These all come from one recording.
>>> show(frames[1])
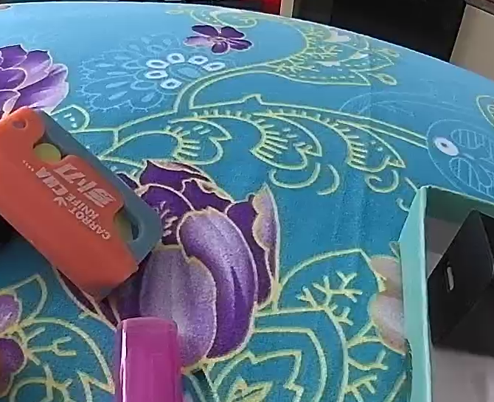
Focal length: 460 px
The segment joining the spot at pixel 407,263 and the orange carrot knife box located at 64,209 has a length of twelve centimetres.
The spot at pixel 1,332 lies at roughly thirteen centimetres from the camera.
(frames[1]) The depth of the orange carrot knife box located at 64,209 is thirteen centimetres.
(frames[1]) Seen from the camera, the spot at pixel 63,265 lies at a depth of thirteen centimetres.
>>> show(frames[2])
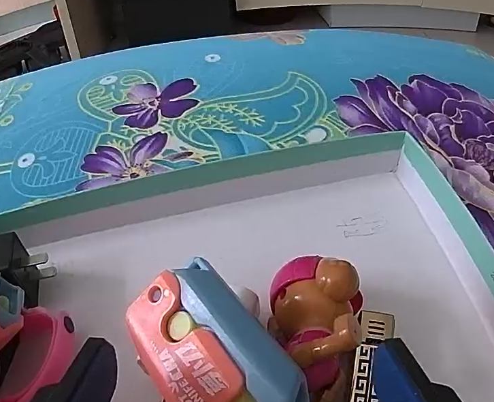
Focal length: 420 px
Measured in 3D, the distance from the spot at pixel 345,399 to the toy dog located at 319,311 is four centimetres.
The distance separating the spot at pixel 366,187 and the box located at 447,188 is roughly five centimetres.
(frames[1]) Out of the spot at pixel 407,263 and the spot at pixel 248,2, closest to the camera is the spot at pixel 407,263.
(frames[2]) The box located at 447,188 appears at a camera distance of twenty-one centimetres.
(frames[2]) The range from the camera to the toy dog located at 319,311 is fifteen centimetres.
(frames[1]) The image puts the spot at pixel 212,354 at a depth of thirteen centimetres.
